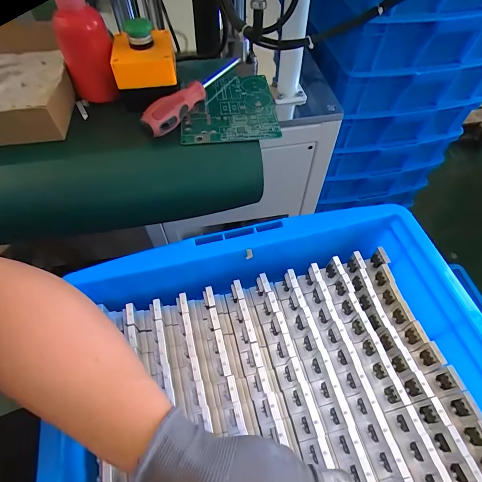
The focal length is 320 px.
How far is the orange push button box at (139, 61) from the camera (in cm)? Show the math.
Edge pixels: (110, 60), (176, 60)
Actual size across the view ~ 8.0 cm
Size in the image = 176 - 110 = 66 px
Distance from the camera = focal length * actual size / size in the image = 320 * 8.0 / 66 = 38.8 cm
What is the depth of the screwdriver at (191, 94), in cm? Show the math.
Edge pixels: (149, 130), (240, 57)
Actual size across the view ~ 14.7 cm
Size in the image = sqrt((240 - 149)**2 + (130 - 57)**2) = 117 px
Distance from the camera = focal length * actual size / size in the image = 320 * 14.7 / 117 = 40.2 cm
